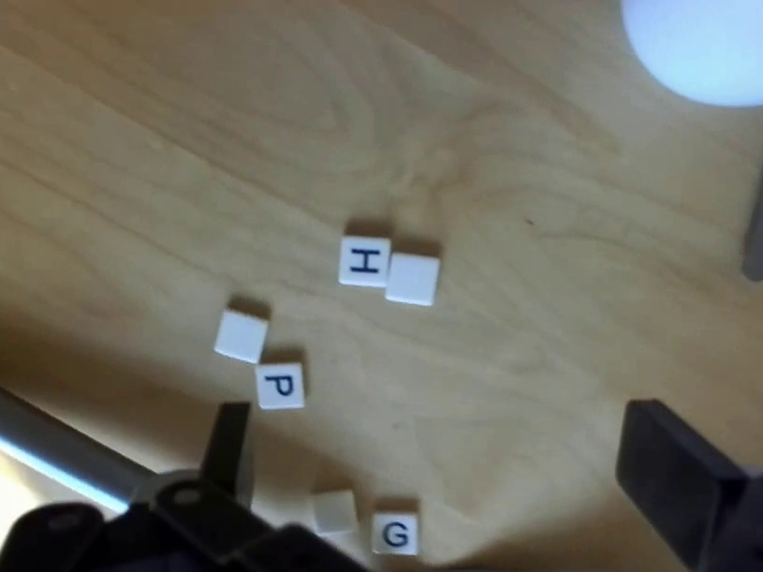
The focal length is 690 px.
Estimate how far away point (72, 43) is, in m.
0.26
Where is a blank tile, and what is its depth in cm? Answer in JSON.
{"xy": [335, 512], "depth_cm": 29.3}
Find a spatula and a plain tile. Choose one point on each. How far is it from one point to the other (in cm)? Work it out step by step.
Spatula: at (25, 432), depth: about 27.3 cm
Plain tile: at (411, 279), depth: about 26.6 cm
Gap across the image: about 16.4 cm
Depth gap = 27.3 - 26.6 = 0.7 cm
Straight-line distance = sqrt(gap across the image^2 + depth gap^2) = sqrt(16.4^2 + 0.7^2) = 16.4 cm
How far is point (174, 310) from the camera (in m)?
0.28
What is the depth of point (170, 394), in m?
0.29
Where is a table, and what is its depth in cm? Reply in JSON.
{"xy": [550, 308], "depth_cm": 26.6}
